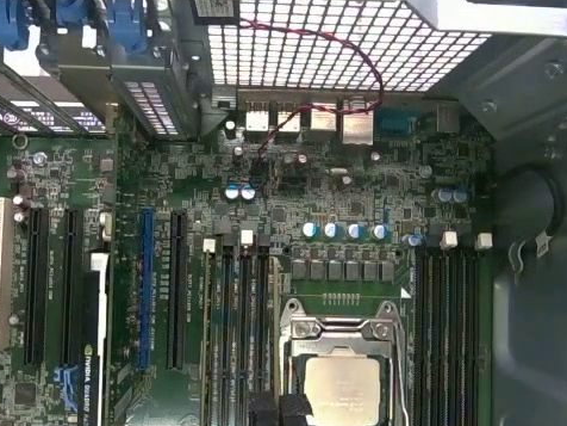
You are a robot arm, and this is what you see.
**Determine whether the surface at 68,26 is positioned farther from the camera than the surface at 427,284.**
Nope.

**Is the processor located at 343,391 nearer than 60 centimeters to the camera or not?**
Yep.

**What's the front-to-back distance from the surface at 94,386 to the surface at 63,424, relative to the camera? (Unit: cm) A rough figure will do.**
6 centimeters.

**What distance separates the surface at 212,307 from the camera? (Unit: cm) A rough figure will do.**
27 centimeters.

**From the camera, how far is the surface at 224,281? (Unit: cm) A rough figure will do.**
27 centimeters.

